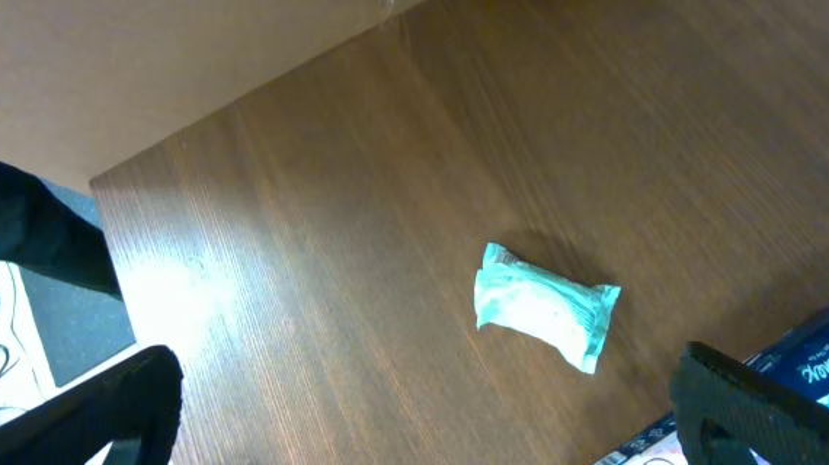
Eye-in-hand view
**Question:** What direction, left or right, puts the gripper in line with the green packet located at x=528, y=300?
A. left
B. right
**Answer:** B.

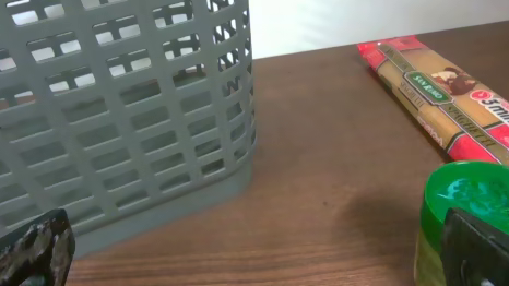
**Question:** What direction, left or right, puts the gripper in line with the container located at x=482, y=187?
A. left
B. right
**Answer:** B.

